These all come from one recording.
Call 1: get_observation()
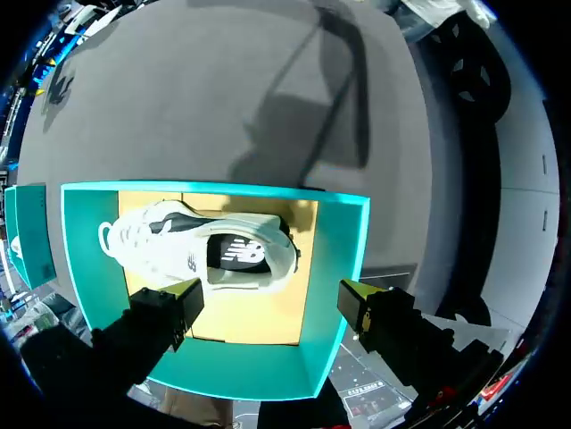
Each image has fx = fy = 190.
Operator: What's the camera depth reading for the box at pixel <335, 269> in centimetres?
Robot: about 20.5 cm
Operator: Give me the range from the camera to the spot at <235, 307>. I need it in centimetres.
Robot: about 29.3 cm
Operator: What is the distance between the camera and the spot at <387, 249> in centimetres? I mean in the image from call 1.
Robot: about 31.7 cm
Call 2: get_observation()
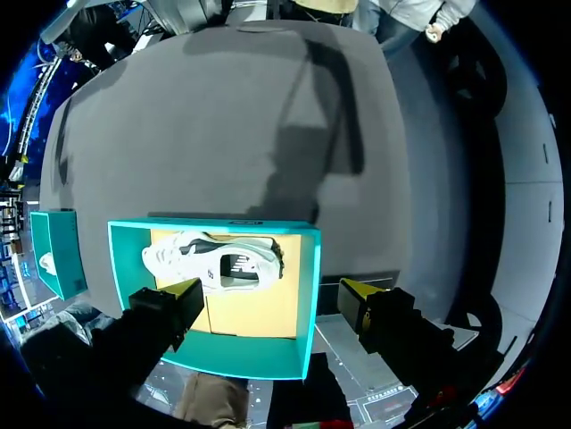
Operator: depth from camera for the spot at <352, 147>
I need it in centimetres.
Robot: about 38.0 cm
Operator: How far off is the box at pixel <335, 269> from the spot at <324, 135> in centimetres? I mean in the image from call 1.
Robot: about 20.6 cm
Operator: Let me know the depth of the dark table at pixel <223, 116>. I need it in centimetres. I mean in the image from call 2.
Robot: about 37.1 cm
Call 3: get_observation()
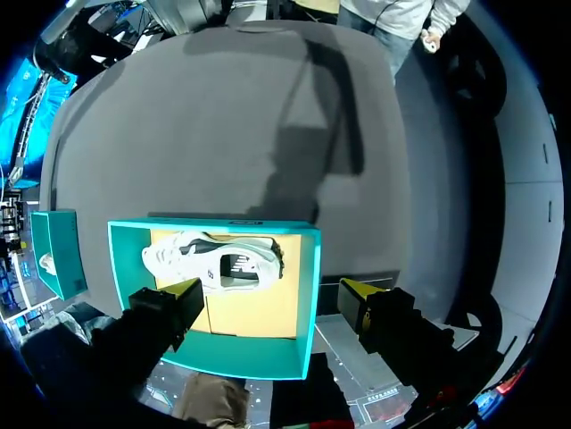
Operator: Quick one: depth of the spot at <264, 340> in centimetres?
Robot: about 37.7 cm
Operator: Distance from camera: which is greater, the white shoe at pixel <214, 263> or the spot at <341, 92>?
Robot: the spot at <341, 92>
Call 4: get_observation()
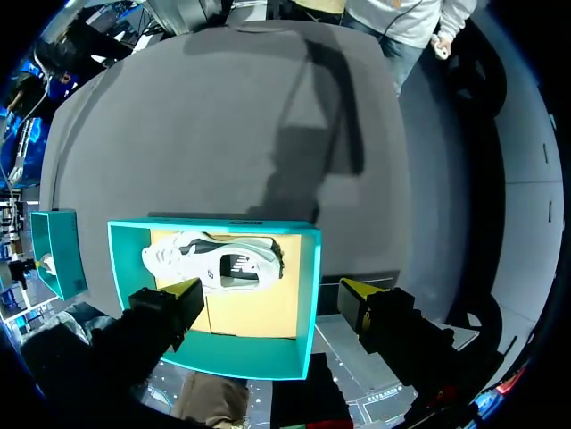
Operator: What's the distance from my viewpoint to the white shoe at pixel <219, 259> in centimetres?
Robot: about 28.0 cm
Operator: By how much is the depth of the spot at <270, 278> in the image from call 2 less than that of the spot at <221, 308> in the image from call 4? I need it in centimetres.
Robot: 10.5 cm
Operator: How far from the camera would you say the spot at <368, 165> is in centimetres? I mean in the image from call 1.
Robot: about 29.5 cm
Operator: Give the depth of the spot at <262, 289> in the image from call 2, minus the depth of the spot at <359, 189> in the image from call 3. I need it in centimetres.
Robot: -11.3 cm
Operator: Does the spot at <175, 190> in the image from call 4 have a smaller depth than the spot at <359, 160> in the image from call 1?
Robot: no
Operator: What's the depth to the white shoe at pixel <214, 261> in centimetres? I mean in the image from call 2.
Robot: about 27.9 cm
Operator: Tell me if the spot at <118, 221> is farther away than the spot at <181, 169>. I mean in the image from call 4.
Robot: no
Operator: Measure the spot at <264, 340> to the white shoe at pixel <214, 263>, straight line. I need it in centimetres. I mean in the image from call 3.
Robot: about 25.5 cm
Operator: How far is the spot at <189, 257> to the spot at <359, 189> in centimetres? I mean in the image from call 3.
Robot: about 36.6 cm
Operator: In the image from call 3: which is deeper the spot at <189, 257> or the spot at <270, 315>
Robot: the spot at <270, 315>
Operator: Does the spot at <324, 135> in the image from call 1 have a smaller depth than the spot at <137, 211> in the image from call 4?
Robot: yes
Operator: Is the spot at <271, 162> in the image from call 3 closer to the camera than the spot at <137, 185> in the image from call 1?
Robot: no
